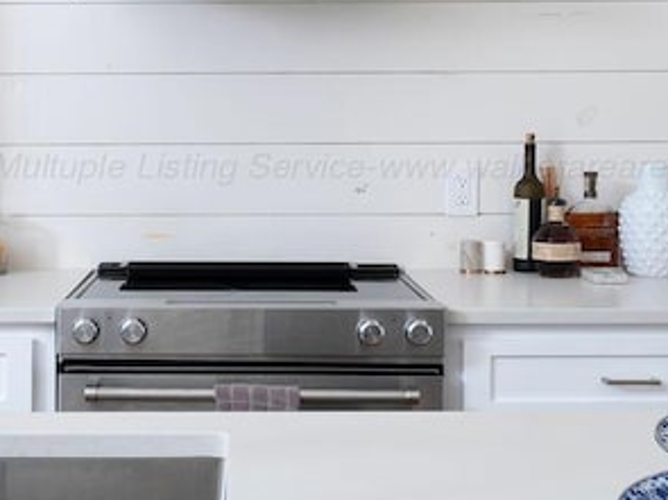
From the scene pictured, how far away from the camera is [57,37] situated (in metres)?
2.55

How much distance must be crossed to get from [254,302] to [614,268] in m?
1.00

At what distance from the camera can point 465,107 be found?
264cm

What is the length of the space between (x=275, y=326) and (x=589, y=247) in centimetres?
95

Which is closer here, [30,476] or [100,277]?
[30,476]

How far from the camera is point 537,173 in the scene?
2.66m

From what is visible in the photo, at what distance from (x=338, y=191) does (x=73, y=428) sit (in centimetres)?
160

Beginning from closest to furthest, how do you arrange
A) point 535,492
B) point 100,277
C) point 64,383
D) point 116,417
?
point 535,492
point 116,417
point 64,383
point 100,277

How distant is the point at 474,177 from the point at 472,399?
2.39ft

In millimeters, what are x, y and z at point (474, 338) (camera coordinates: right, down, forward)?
(271, 169, 2098)

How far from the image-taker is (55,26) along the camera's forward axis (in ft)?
8.35

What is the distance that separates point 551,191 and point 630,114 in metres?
0.28

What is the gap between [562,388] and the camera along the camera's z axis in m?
2.12

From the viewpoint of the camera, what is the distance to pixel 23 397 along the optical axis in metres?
2.03

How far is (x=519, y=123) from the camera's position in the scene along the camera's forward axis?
265 cm

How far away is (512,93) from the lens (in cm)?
264

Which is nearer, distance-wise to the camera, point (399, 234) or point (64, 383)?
point (64, 383)

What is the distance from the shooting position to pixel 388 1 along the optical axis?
260 centimetres

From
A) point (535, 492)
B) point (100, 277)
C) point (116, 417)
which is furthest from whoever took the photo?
point (100, 277)

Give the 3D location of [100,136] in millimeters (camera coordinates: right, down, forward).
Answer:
(-584, -283, 2586)

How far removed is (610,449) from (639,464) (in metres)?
0.05

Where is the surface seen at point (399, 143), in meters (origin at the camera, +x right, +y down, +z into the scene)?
(0.16, -0.27, 2.64)
